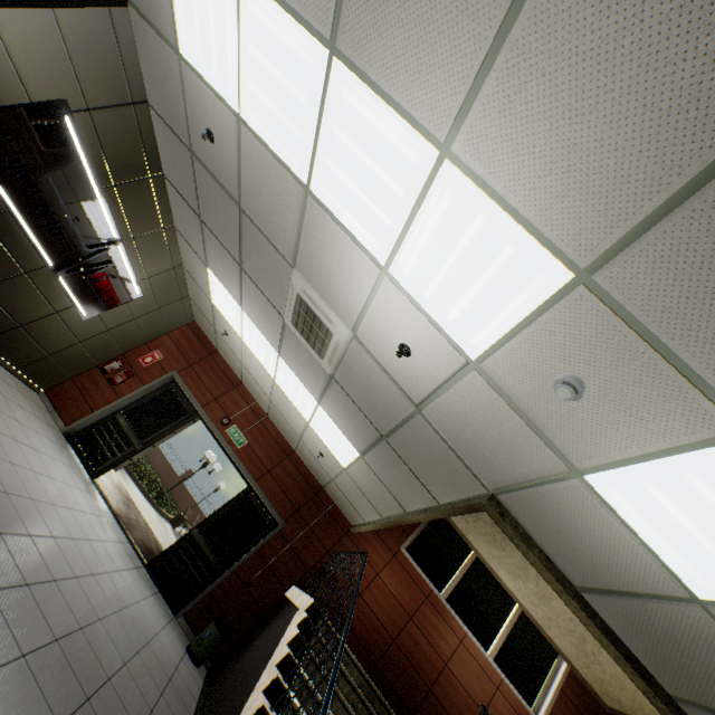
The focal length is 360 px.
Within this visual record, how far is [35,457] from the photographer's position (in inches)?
189

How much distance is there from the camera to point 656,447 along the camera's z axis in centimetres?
195

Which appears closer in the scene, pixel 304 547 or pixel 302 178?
pixel 302 178

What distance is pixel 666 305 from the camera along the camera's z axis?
1.60m

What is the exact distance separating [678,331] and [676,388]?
31 cm

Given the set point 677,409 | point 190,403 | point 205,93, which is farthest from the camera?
point 190,403

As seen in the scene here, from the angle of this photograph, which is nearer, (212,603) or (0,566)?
(0,566)

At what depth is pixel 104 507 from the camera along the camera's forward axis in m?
6.33

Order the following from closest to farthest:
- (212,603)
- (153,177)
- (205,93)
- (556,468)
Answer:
(556,468)
(205,93)
(153,177)
(212,603)

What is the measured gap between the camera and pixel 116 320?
6.98m

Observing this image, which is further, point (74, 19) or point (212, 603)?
point (212, 603)

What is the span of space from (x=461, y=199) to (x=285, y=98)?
1667mm

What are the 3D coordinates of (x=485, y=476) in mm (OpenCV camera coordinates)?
(1153, 1073, 3223)

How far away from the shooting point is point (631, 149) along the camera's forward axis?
142 cm

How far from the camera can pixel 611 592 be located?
2797mm

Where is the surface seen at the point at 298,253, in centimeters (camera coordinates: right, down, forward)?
(-60, -106, 364)

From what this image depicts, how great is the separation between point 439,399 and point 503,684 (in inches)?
291

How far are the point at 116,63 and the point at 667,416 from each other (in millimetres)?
5971

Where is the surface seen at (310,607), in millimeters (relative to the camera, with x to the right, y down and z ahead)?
(-623, 3277, 4691)

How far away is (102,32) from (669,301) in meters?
5.53

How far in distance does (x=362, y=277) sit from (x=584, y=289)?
67.8 inches

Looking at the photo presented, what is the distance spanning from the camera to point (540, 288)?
78.0 inches

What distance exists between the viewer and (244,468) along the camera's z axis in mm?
7457
